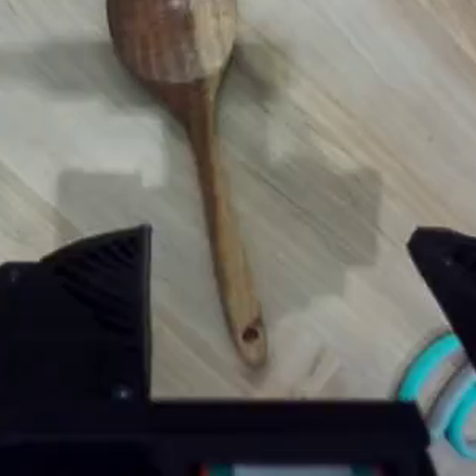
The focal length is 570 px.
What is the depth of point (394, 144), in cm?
33.6
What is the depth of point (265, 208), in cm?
33.3
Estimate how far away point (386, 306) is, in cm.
34.6
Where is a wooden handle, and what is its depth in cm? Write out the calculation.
Pixel: (241, 304)
Endpoints: (196, 111), (255, 366)
Span in the image = √((255 − 196)² + (366 − 111)²) = 262 px
Actual span ≈ 15.0 cm
Distance from the camera = focal length × actual span / span in the image = 570 × 15.0 / 262 = 32.6 cm
